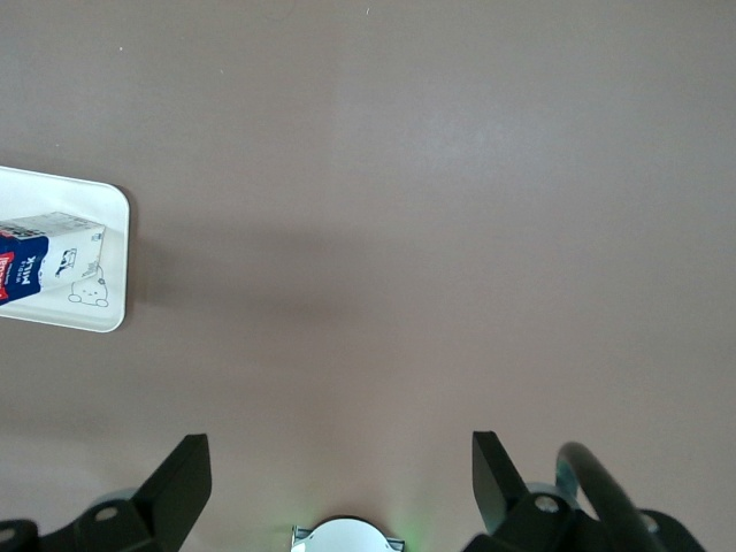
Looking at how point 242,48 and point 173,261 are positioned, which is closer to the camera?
point 242,48

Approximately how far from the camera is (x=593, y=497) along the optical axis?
4.18 inches

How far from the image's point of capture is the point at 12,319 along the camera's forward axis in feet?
2.197

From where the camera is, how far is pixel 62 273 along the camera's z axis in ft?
1.860

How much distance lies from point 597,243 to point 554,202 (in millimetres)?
85

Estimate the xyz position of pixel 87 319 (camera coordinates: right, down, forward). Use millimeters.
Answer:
(-422, 62, 659)

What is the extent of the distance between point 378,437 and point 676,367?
46.1 cm

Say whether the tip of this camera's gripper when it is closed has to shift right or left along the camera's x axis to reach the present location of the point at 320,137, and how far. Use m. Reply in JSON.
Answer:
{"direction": "left", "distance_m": 0.057}

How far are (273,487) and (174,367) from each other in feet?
0.830

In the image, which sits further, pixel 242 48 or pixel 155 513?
pixel 242 48

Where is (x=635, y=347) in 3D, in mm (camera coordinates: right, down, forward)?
(392, 104, 654)

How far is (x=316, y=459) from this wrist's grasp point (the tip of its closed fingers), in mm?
598

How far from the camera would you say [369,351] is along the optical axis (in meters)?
0.666

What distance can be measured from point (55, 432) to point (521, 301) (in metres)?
0.763

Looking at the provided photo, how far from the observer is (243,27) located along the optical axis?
572 millimetres

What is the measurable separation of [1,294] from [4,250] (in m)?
0.051

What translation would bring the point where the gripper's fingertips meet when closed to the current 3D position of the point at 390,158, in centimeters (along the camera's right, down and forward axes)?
(3.7, -22.2, 44.0)

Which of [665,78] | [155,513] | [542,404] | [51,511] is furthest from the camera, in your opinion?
[51,511]

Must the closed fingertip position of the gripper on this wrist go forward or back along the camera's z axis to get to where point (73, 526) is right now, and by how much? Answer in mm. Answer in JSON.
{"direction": "back", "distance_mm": 63}

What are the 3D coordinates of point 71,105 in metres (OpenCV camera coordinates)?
(-0.407, -0.235, 0.600)

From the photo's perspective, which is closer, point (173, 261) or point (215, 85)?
point (215, 85)

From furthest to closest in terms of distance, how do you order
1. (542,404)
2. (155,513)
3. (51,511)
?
(51,511) → (542,404) → (155,513)

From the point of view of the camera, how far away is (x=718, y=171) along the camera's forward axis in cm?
59.5

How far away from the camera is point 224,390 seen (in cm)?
68.7

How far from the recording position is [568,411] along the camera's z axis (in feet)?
2.229

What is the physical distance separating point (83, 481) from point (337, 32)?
802mm

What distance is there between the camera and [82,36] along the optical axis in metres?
0.580
